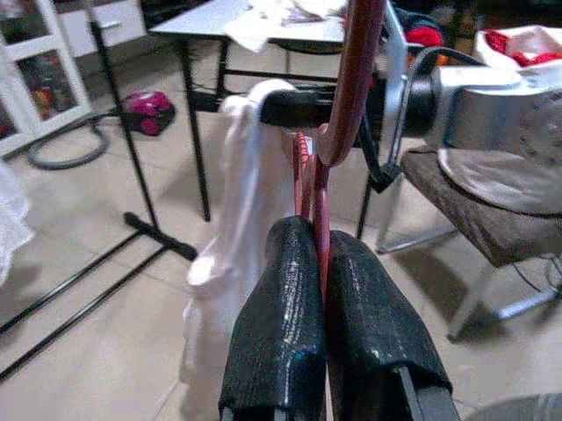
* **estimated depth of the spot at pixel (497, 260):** 792 mm
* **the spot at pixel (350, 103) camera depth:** 67 mm
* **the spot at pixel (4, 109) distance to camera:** 1519 mm
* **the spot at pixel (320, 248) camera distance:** 78 mm
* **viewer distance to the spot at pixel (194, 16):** 1058 mm
